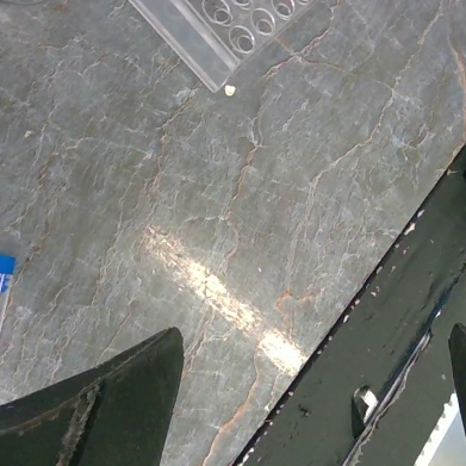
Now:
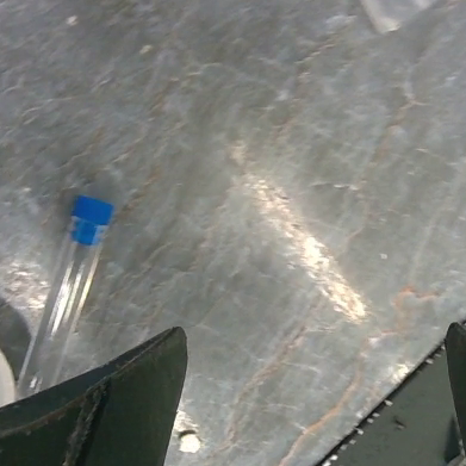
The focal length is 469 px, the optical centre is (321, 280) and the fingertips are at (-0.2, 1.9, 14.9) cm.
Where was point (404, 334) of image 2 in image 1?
[292, 332]
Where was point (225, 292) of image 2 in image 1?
[126, 318]
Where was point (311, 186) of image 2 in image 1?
[186, 222]
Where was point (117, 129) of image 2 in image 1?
[11, 198]
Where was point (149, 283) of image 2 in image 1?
[57, 319]
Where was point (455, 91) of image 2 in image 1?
[292, 133]
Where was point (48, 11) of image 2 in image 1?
out of view
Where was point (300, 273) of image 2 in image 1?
[190, 293]
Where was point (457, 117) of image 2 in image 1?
[298, 152]
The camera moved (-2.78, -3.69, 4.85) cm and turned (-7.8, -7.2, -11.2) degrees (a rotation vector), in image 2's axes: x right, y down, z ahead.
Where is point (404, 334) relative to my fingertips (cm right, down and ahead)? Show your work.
Match in image 1: (292, 332)
Lens distortion: small
Without the rotation = (292, 332) rotated by (7.8, 7.2, 11.2) degrees = (347, 267)
Disparity in y = 267 - 334 = -67 px
Pixels from centre = 267 - 280 = -13 px
Depth = (focal length * move down - pixels from centre * move ahead) / disparity = (469 * (-3.69) - (-13) * 4.85) / (-67) = (-1730.61 - (-63.05)) / (-67) = -1667.56 / (-67) = 24.9 cm
Right of the camera = (x - centre x) * depth / focal length = (404 - 321) * 24.9 / 469 = 4.4 cm
Down from the camera = (y - centre y) * depth / focal length = (334 - 280) * 24.9 / 469 = 2.9 cm
From the fingertips = (right, down, depth) - fingertips = (4.4, 2.9, 24.9) - (-0.2, 1.9, 14.9) = (4.6, 1.0, 10.0) cm
Between the fingers? no
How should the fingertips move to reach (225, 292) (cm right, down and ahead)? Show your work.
Match in image 1: (126, 318)
Lens distortion: small
Without the rotation = (126, 318) rotated by (7.8, 7.2, 11.2) degrees = (194, 223)
Disparity in y = 223 - 292 = -69 px
Pixels from centre = 223 - 280 = -57 px
Depth = (focal length * move down - pixels from centre * move ahead) / disparity = (469 * (-3.69) - (-57) * 4.85) / (-69) = (-1730.61 - (-276.45)) / (-69) = -1454.16 / (-69) = 21.1 cm
Right of the camera = (x - centre x) * depth / focal length = (225 - 321) * 21.1 / 469 = -4.3 cm
Down from the camera = (y - centre y) * depth / focal length = (292 - 280) * 21.1 / 469 = 0.5 cm
From the fingertips = (right, down, depth) - fingertips = (-4.3, 0.5, 21.1) - (-0.2, 1.9, 14.9) = (-4.1, -1.4, 6.2) cm
Between the fingers? no
